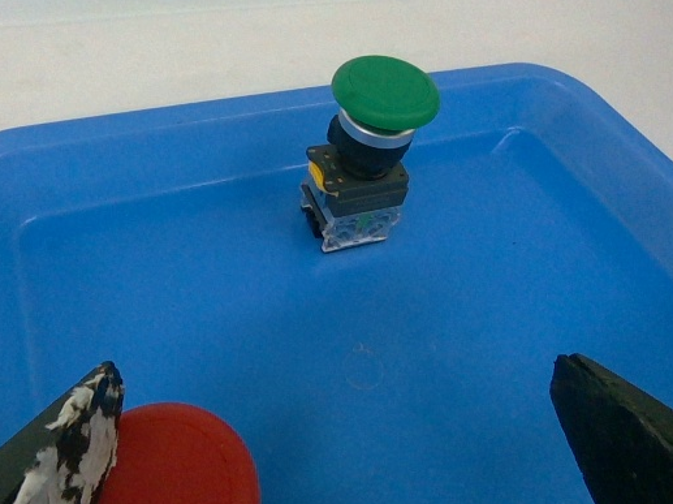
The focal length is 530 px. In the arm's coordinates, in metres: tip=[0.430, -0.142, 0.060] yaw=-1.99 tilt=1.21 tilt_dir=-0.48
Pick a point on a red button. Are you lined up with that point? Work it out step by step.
Red button: at (181, 495)
Going straight down, the gripper lands at: (285, 496)
Error right in the picture ≈ -0.028 m
Error up in the picture ≈ -0.019 m
Picture right, in the arm's axes = (cos(yaw), sin(yaw)) = (cos(-1.99), sin(-1.99)) = (-0.407, -0.913)
Picture up, in the arm's axes = (-sin(yaw), cos(yaw)) = (0.913, -0.407)
Move = error right · picture right + error up · picture up = -0.028 · (-0.407, -0.913) + (-0.019) · (0.913, -0.407) = (-0.006, 0.033) m
New position = tip + move = (0.430, -0.142) + (-0.006, 0.033) = (0.424, -0.109) m
Distance to move = √((-0.006)² + 0.033²) = 0.034 m
Lined up (within 0.02 m)? 0.034 ≥ 0.02, so no
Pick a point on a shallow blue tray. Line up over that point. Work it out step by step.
Shallow blue tray: at (380, 373)
Going straight down, the gripper lands at: (285, 496)
Error right in the picture ≈ 0.036 m
Error up in the picture ≈ 0.044 m
Picture right, in the arm's axes = (cos(yaw), sin(yaw)) = (cos(-1.99), sin(-1.99)) = (-0.407, -0.913)
Picture up, in the arm's axes = (-sin(yaw), cos(yaw)) = (0.913, -0.407)
Move = error right · picture right + error up · picture up = 0.036 · (-0.407, -0.913) + 0.044 · (0.913, -0.407) = (0.026, -0.051) m
New position = tip + move = (0.430, -0.142) + (0.026, -0.051) = (0.456, -0.193) m
Distance to move = √(0.026² + (-0.051)²) = 0.057 m
Lined up already (within 0.02 m)? 0.057 ≥ 0.02, so no
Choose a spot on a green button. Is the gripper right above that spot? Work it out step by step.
Green button: at (383, 91)
Going straight down, the gripper lands at: (285, 496)
Error right in the picture ≈ 0.025 m
Error up in the picture ≈ 0.110 m
Picture right, in the arm's axes = (cos(yaw), sin(yaw)) = (cos(-1.99), sin(-1.99)) = (-0.407, -0.913)
Picture up, in the arm's axes = (-sin(yaw), cos(yaw)) = (0.913, -0.407)
Move = error right · picture right + error up · picture up = 0.025 · (-0.407, -0.913) + 0.110 · (0.913, -0.407) = (0.090, -0.068) m
New position = tip + move = (0.430, -0.142) + (0.090, -0.068) = (0.520, -0.210) m
Distance to move = √(0.090² + (-0.068)²) = 0.113 m
Lined up (within 0.02 m)? 0.113 ≥ 0.02, so no
